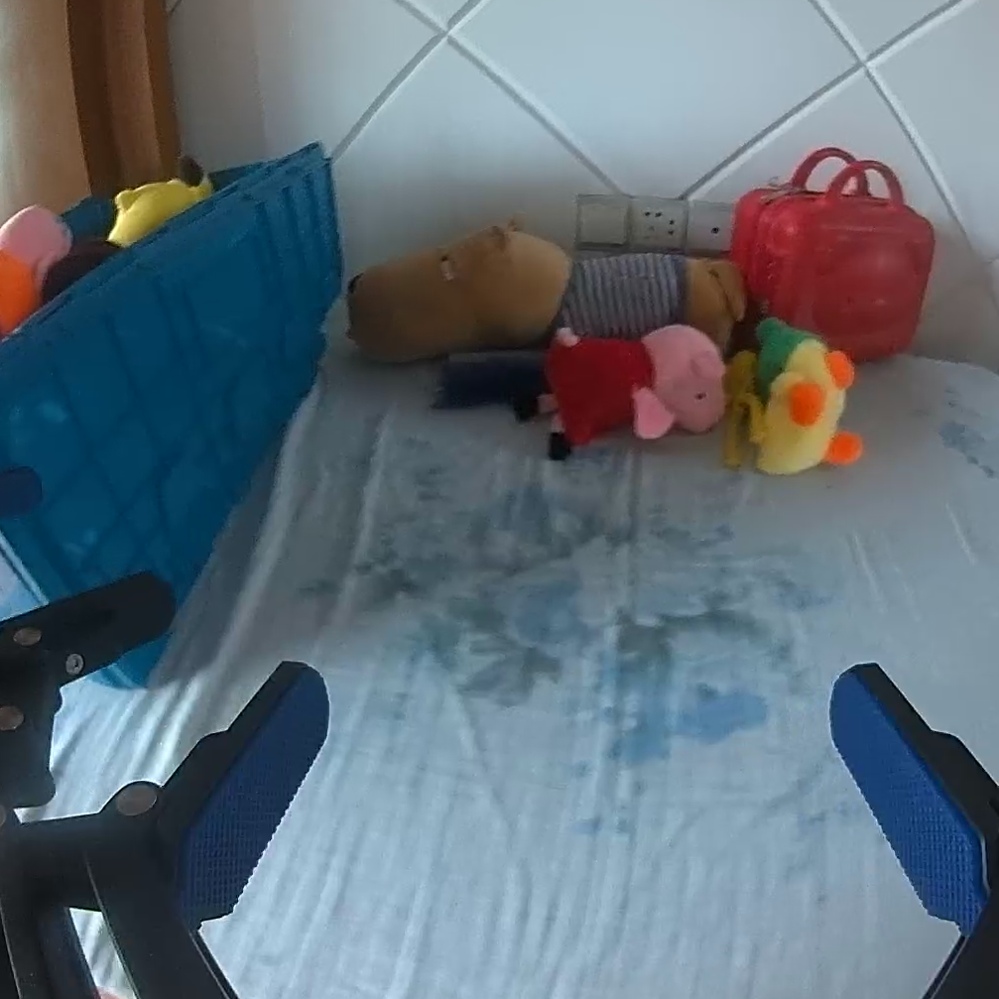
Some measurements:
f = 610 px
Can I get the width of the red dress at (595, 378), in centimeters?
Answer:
10.5 cm, roughly.
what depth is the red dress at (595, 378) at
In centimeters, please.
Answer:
Close to 62.0 cm.
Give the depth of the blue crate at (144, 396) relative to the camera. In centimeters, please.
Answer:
The blue crate at (144, 396) sits about 34.1 cm away.
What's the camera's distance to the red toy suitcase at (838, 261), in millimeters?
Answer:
Roughly 665 mm from the viewpoint.
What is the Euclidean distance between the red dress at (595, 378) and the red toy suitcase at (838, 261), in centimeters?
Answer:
34.5 cm
